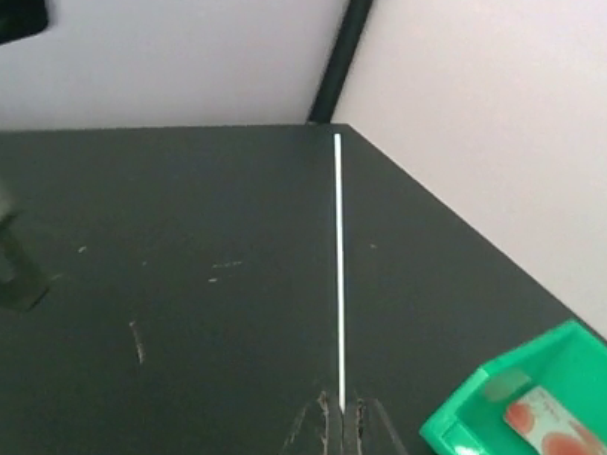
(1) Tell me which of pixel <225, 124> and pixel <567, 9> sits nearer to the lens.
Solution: Pixel <567, 9>.
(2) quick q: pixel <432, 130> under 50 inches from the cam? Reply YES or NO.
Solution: YES.
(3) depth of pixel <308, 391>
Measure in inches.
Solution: About 17.9 inches.
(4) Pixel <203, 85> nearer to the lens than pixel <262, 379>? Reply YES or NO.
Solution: NO.
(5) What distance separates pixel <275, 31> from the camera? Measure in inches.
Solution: About 32.3 inches.
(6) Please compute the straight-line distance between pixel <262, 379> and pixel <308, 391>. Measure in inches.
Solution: About 1.5 inches.
